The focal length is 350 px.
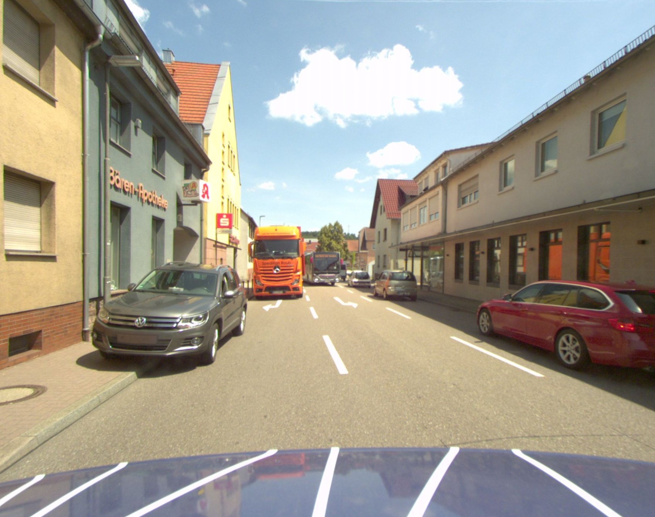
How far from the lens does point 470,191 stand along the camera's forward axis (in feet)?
60.4

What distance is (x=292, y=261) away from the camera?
17.9m

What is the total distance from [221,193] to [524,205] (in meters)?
15.3

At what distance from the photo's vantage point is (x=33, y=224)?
239 inches

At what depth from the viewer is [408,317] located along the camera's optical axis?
12.1 metres

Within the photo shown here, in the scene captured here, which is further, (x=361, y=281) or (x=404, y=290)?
(x=361, y=281)

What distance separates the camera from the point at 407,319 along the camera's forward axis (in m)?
11.4

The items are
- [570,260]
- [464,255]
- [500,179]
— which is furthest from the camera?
[464,255]

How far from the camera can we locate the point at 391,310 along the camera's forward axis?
14.0 meters

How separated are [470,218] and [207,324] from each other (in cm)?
1553

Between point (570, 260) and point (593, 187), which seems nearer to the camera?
point (593, 187)

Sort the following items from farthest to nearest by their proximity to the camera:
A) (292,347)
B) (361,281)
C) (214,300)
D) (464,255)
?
(361,281)
(464,255)
(292,347)
(214,300)

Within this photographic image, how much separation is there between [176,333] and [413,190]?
3592cm

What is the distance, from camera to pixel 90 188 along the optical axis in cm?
738

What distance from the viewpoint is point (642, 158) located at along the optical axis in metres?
8.46

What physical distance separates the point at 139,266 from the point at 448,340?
823 centimetres

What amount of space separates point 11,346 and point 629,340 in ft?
28.3

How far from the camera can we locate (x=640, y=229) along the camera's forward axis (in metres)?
8.40

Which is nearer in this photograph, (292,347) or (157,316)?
(157,316)

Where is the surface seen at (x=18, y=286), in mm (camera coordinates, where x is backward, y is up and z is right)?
(-5423, -431, -4635)

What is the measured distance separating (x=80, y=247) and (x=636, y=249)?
40.7 feet

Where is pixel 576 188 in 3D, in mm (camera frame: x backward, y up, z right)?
(-10585, 2111, 7563)

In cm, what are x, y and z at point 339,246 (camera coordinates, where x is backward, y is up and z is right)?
(-7669, 250, 281)
